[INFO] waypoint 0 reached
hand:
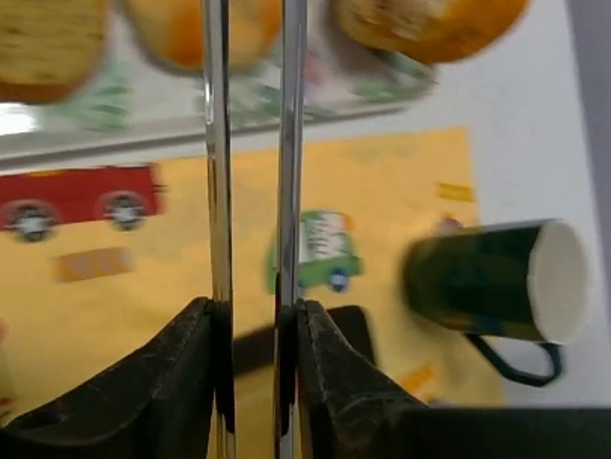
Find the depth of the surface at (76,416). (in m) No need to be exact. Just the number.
0.07
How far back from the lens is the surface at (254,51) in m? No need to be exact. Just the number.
0.33
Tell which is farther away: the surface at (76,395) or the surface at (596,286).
surface at (596,286)
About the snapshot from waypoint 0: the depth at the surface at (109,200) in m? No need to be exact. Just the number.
0.30
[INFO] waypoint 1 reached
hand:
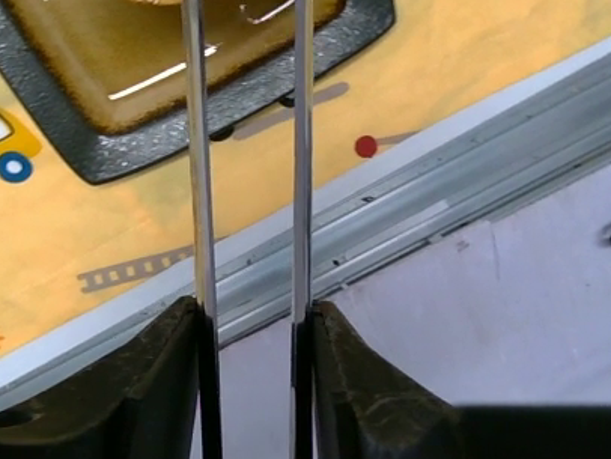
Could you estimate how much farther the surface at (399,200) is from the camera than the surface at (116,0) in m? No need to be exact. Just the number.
0.07
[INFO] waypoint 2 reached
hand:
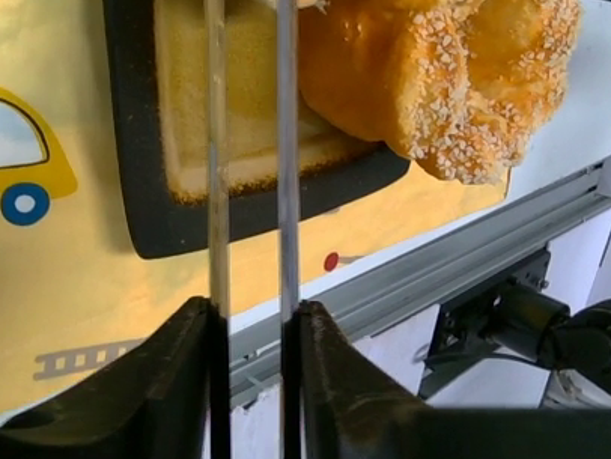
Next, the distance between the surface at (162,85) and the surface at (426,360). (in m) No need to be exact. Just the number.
0.38
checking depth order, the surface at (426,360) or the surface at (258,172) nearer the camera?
surface at (258,172)
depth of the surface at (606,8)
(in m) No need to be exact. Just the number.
0.54
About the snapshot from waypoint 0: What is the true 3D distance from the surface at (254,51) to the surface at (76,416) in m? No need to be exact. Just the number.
0.28
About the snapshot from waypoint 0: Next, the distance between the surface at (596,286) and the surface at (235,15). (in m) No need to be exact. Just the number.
0.57
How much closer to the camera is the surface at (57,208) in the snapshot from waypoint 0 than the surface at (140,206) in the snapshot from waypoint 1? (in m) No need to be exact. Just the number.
0.06
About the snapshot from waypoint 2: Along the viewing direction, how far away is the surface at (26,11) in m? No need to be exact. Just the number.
0.20
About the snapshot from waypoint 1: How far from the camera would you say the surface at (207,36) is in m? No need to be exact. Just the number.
0.31
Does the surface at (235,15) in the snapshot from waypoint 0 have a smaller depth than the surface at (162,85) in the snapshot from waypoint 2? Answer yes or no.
no
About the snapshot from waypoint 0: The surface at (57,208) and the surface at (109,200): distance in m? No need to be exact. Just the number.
0.03
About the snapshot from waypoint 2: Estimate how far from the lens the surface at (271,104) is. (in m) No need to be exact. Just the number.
0.29
